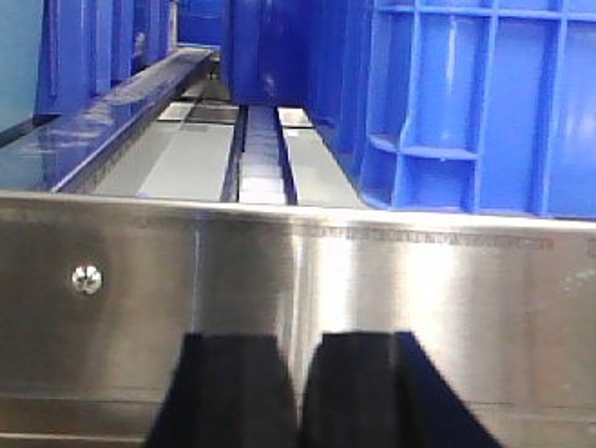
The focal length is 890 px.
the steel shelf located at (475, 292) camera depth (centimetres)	28.8
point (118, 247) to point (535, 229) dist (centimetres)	12.9
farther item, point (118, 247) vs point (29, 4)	point (29, 4)
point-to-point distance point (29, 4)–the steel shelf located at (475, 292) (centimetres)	37.5
